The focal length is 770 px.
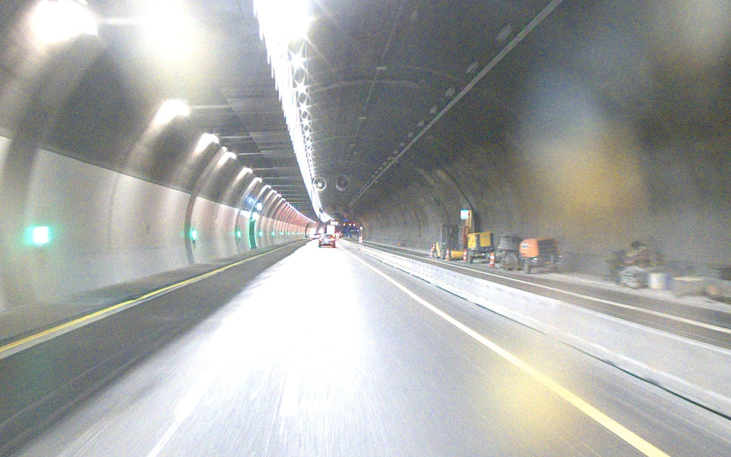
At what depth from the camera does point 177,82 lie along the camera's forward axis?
21.2 m

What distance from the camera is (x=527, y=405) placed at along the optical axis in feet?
23.1

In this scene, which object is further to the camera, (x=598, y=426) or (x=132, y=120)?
(x=132, y=120)

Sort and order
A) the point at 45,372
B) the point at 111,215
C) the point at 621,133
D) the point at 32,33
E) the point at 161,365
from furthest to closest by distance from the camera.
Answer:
the point at 621,133 → the point at 111,215 → the point at 32,33 → the point at 161,365 → the point at 45,372

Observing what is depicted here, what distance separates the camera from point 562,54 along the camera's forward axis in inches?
948

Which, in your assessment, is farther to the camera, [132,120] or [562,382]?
[132,120]

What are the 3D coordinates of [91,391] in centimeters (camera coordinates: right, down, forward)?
(-268, 152, 749)

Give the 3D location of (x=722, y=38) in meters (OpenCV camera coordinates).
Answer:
(7.92, -4.02, 17.52)

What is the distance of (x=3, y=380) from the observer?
25.4 ft

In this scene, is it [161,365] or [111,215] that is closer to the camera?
[161,365]

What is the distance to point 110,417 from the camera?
6312 millimetres

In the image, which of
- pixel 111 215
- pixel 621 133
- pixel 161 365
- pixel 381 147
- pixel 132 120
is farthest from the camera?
pixel 381 147

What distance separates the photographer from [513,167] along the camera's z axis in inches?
1558

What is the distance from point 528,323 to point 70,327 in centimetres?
756

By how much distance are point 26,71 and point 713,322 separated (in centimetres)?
1280

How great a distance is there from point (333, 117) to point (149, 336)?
3531 centimetres

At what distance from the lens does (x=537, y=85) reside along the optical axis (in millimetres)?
28006

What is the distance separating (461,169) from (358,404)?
43.9m

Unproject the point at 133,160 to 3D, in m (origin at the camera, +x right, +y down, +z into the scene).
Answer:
(-6.74, -1.88, 22.18)

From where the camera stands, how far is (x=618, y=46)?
69.5 ft

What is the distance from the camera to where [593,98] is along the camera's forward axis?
25496mm

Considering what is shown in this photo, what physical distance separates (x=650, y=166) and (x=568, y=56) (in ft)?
14.4

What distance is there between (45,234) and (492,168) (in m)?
30.9
